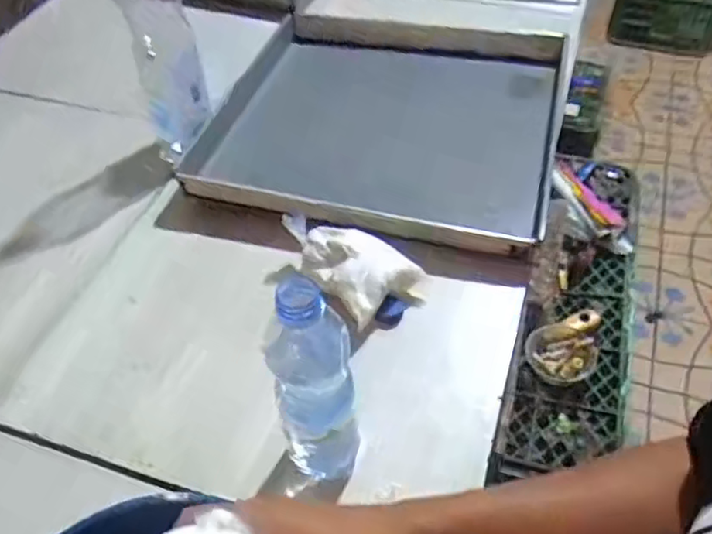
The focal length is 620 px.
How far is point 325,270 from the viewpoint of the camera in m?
0.675

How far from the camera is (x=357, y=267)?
26.42 inches

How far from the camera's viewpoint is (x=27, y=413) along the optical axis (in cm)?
65.4

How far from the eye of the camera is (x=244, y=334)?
71.3cm

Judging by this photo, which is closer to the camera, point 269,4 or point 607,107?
point 269,4

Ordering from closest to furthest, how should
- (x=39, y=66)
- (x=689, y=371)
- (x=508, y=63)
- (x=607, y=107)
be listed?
(x=508, y=63), (x=39, y=66), (x=689, y=371), (x=607, y=107)

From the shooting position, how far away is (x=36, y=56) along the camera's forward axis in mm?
1054

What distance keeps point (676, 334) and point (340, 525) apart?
1.662 meters

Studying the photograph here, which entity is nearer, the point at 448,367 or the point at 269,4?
the point at 448,367

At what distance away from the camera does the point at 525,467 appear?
746mm

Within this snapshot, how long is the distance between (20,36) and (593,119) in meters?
1.868

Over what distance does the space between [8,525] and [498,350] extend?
56.3 cm

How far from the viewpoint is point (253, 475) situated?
0.683m

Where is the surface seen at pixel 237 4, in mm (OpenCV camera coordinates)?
(-216, -478, 1127)

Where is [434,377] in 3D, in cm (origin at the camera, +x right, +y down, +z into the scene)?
(8.9, 12.4, 69.9)

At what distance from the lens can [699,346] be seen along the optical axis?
1.734 m

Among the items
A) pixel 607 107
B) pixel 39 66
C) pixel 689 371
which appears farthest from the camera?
pixel 607 107

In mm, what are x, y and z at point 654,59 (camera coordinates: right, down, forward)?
(1235, -860, 2564)

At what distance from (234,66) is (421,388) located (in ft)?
3.388

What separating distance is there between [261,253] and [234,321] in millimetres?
90

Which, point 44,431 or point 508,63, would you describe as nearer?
point 44,431

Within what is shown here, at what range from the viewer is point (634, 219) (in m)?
1.027

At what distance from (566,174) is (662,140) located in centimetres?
156.4
